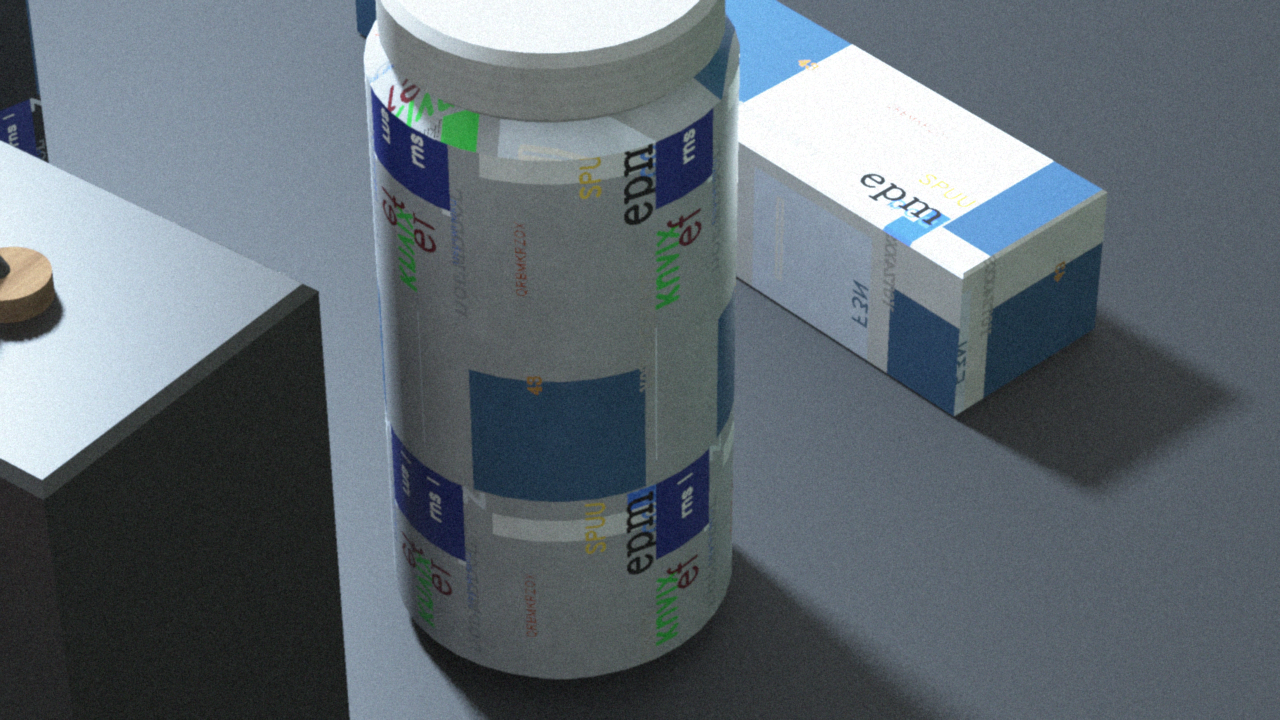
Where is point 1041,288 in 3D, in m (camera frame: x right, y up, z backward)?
(0.088, 0.016, -0.819)

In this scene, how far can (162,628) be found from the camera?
658 mm

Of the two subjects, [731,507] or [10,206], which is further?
[731,507]

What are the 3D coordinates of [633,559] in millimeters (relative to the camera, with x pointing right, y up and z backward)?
(-1, -39, -731)

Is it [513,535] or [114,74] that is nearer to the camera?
[513,535]

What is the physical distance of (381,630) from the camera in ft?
2.514

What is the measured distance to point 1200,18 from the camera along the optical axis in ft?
3.093

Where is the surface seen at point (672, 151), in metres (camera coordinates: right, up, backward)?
(0.006, 0.038, -0.675)

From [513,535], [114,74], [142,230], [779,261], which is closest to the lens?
[142,230]

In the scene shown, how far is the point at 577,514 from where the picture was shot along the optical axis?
2.361ft

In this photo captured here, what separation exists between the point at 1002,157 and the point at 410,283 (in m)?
0.181

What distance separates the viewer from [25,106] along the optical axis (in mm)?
747

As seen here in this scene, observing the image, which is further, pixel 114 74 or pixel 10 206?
pixel 114 74

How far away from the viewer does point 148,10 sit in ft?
3.108

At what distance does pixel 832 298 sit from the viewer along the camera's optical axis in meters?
0.833

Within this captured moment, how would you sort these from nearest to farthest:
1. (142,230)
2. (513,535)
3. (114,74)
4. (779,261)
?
1. (142,230)
2. (513,535)
3. (779,261)
4. (114,74)

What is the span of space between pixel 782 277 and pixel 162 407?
242 millimetres

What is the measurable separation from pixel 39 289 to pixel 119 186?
0.243 meters

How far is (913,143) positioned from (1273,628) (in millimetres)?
141

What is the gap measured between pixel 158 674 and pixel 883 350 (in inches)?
8.82

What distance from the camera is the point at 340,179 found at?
0.890m

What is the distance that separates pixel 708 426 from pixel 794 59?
0.515ft

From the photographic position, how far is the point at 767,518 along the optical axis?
2.602 ft
